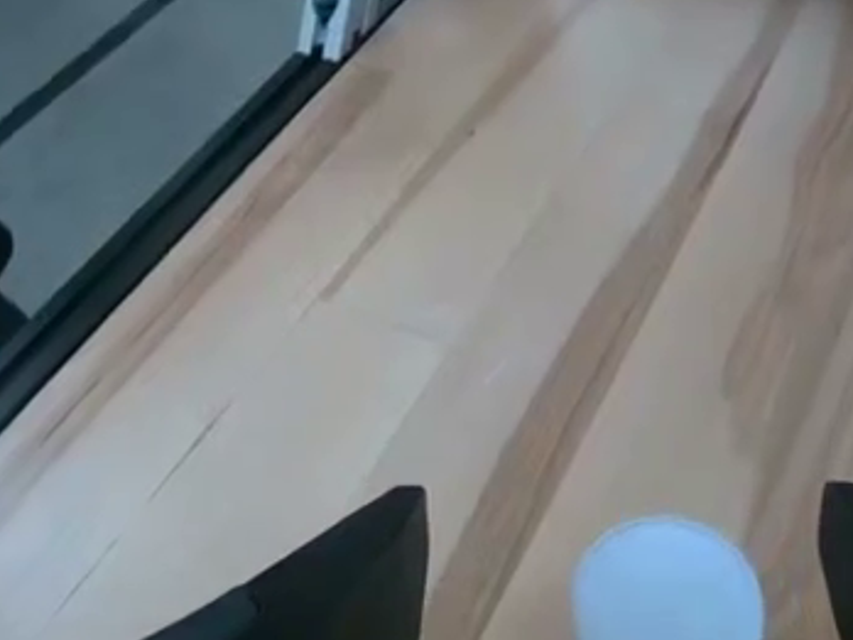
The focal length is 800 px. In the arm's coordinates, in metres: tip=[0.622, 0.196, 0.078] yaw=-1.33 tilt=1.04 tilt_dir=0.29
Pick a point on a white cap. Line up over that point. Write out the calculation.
White cap: at (665, 592)
Spot straight below the gripper: (603, 534)
Error right in the image ~ 0.007 m
Error up in the image ~ -0.009 m
Image right, in the arm's axes = (cos(yaw), sin(yaw)) = (cos(-1.33), sin(-1.33)) = (0.238, -0.971)
Image up, in the arm's axes = (-sin(yaw), cos(yaw)) = (0.971, 0.238)
Move = error right * image right + error up * image up = 0.007 * (0.238, -0.971) + (-0.009) * (0.971, 0.238) = (-0.007, -0.009) m
Target = tip + move = (0.622, 0.196) + (-0.007, -0.009) = (0.615, 0.187) m
Length of the move = sqrt((-0.007)**2 + (-0.009)**2) = 0.011 m
Lined up before the move (within 0.02 m)? 0.011 < 0.02, so yes
